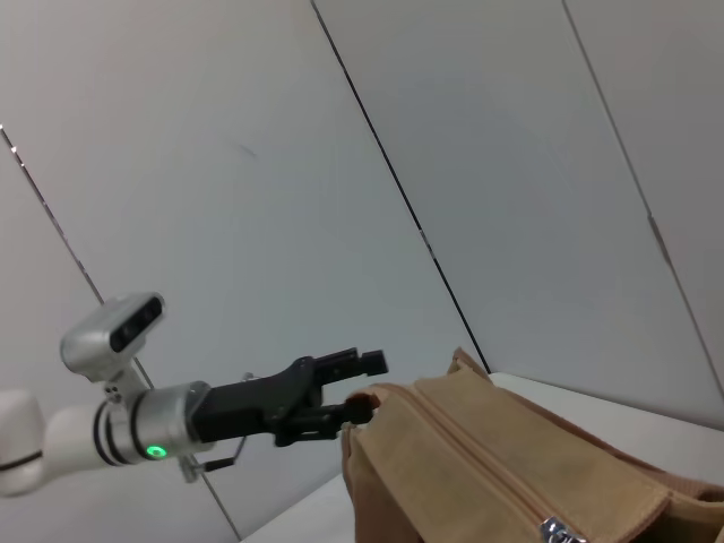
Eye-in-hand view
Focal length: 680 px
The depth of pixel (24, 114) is 0.767 m.
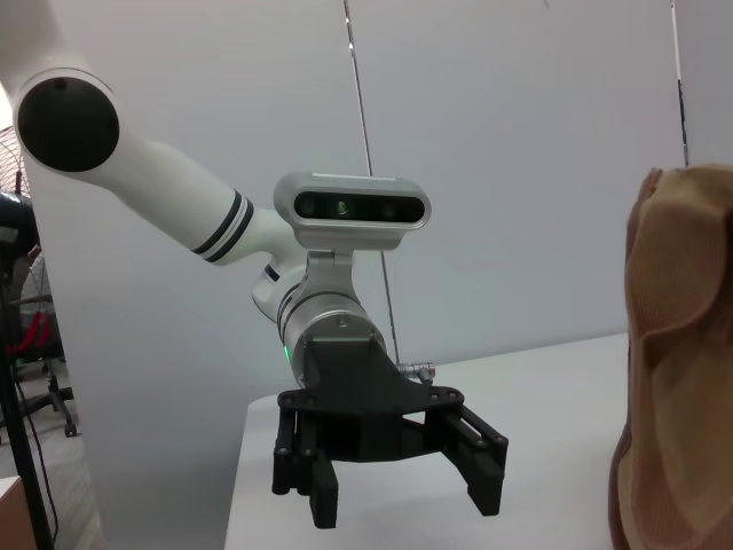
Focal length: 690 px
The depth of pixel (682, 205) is 0.349 m.
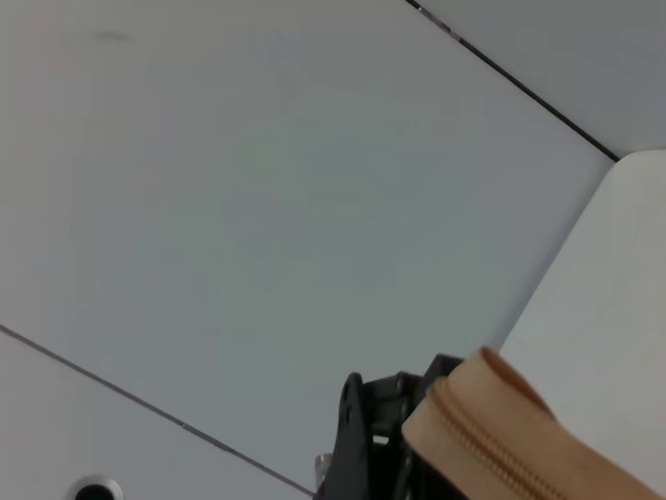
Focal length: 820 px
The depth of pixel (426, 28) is 0.715 m.
